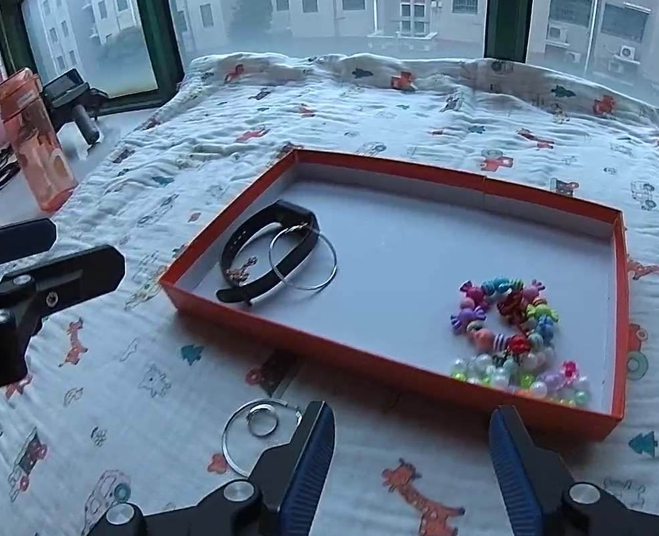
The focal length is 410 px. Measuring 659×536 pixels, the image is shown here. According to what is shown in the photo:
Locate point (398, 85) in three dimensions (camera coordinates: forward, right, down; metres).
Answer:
(0.530, 0.085, -0.255)

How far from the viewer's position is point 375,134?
44.4 cm

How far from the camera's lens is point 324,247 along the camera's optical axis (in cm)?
31.9

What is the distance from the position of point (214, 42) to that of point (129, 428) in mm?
671

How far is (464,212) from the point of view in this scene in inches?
12.79

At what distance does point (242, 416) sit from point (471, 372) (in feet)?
0.439

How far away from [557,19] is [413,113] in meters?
0.245

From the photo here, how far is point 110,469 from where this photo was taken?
210 mm

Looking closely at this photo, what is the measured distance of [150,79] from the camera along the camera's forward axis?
766 mm

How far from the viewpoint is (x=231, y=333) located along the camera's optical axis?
27.3cm

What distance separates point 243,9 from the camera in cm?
59.6

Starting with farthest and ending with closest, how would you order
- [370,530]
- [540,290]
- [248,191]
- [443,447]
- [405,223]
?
[248,191] → [405,223] → [540,290] → [443,447] → [370,530]

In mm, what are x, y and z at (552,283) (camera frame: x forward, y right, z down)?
(256, 153, 9)

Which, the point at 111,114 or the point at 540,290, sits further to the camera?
the point at 111,114

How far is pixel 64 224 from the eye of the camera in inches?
17.55

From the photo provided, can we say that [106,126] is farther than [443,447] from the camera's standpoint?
Yes

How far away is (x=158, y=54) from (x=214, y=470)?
0.746 m

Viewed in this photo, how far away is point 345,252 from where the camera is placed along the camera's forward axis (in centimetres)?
31.1

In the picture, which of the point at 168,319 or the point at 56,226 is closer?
the point at 168,319

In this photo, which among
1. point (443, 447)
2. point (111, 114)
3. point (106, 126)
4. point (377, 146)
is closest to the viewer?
point (443, 447)

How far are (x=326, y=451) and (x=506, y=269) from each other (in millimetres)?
217

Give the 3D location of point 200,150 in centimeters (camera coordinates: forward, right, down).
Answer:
(49.1, -16.6, -14.8)

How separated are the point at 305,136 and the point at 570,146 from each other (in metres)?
0.299
